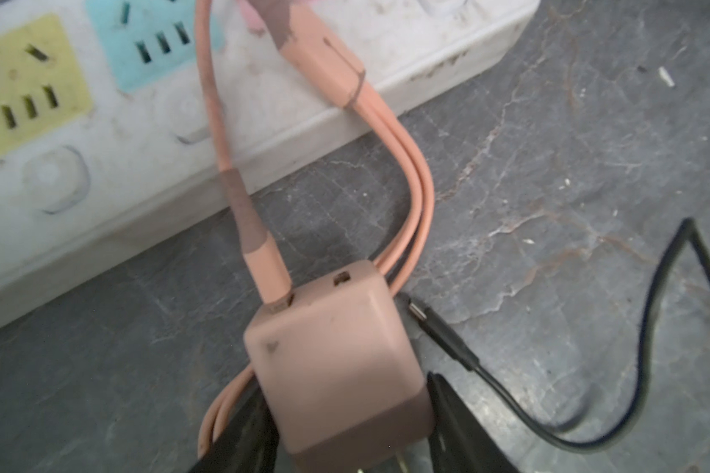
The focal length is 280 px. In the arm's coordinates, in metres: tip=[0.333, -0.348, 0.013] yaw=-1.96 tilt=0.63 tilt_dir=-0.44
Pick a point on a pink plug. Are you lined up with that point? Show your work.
Pink plug: pixel (339, 361)
Spot straight below the gripper: (355, 382)
Error right in the image: about -0.004 m
Error up in the image: about 0.012 m
Image right, in the arm's axes = (cos(yaw), sin(yaw)) = (cos(-1.96), sin(-1.96)) = (-0.379, -0.925)
Image up, in the arm's axes = (-sin(yaw), cos(yaw)) = (0.925, -0.379)
Move = error right * image right + error up * image up = -0.004 * (-0.379, -0.925) + 0.012 * (0.925, -0.379) = (0.013, -0.001) m
Target = tip + move = (0.333, -0.348) + (0.013, -0.001) = (0.346, -0.349) m
Length of the move = sqrt(0.013^2 + (-0.001)^2) = 0.013 m
Lined up (within 0.02 m)? 0.013 < 0.02, so yes
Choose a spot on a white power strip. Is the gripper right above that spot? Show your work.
White power strip: pixel (458, 39)
Spot straight below the gripper: (355, 382)
Error right in the image: about 0.032 m
Error up in the image: about 0.101 m
Image right, in the arm's axes = (cos(yaw), sin(yaw)) = (cos(-1.96), sin(-1.96)) = (-0.379, -0.925)
Image up, in the arm's axes = (-sin(yaw), cos(yaw)) = (0.925, -0.379)
Move = error right * image right + error up * image up = 0.032 * (-0.379, -0.925) + 0.101 * (0.925, -0.379) = (0.081, -0.068) m
Target = tip + move = (0.333, -0.348) + (0.081, -0.068) = (0.414, -0.416) m
Length of the move = sqrt(0.081^2 + (-0.068)^2) = 0.106 m
Lined up (within 0.02 m)? 0.106 >= 0.02, so no
